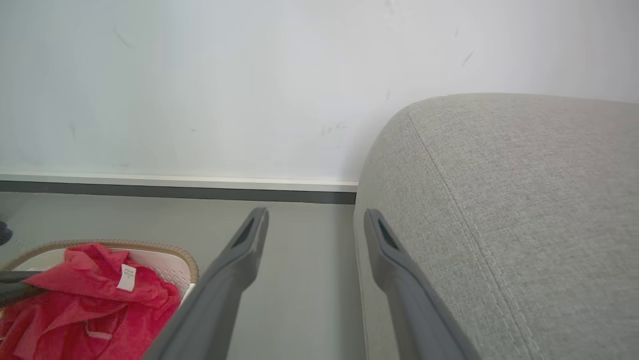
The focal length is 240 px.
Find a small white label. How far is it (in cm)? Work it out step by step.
Location: (127, 278)
Opposite edges: (125, 290), (129, 266)
Size in pixels = sqrt((129 - 125)^2 + (290 - 266)^2) = 24 px
Real size ≈ 3.2 cm
Distance = focal length * real size / size in pixels = 240 * 3.2 / 24 = 32.0 cm
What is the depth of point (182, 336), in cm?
5.5
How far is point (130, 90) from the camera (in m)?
0.447
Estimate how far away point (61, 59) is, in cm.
40.6
